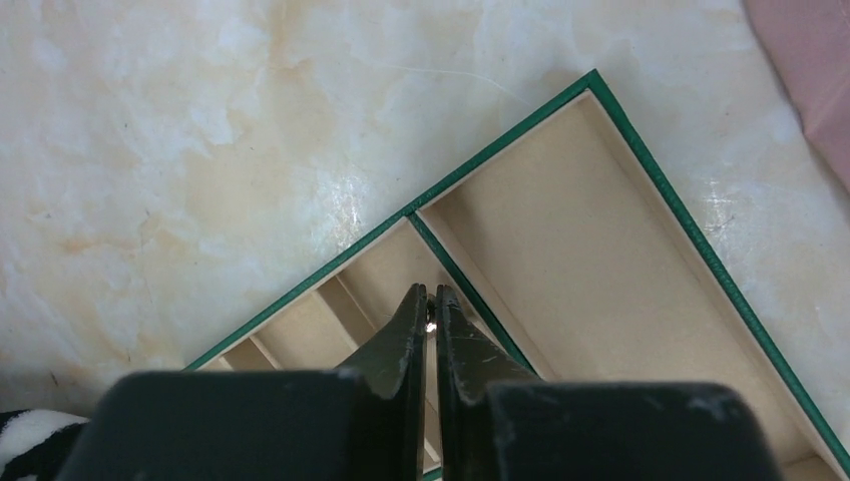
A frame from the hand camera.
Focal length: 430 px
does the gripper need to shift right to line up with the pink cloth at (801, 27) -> Yes
